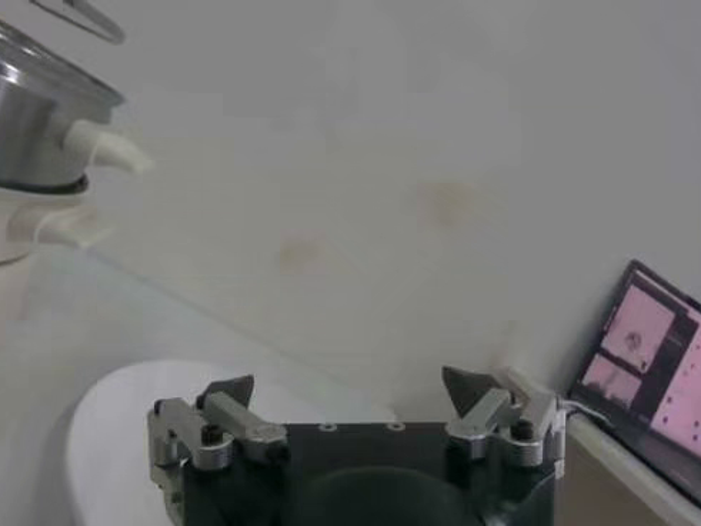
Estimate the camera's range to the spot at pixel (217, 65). 63.0 centimetres
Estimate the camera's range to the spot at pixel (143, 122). 62.3 centimetres
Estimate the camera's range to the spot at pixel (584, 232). 77.6 centimetres
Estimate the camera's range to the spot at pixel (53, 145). 27.1 centimetres
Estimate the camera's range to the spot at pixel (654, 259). 81.5 centimetres
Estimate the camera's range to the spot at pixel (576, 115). 73.6 centimetres
